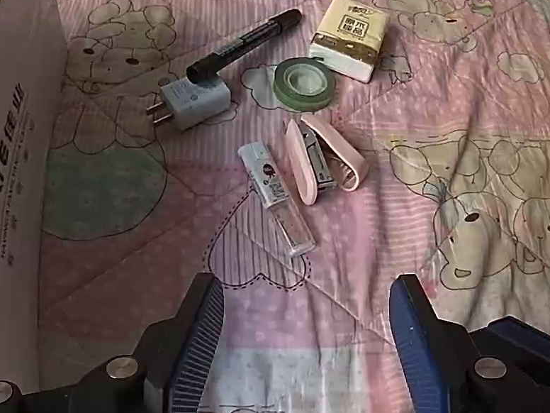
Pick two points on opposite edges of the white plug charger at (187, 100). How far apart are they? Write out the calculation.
Actual span ≈ 5.8 cm
Edges: (152, 118), (225, 83)
Apparent span = √((225 - 152)² + (118 - 83)²) = 81 px
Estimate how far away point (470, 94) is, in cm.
36.3
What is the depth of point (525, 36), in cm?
44.7
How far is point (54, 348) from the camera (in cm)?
20.6
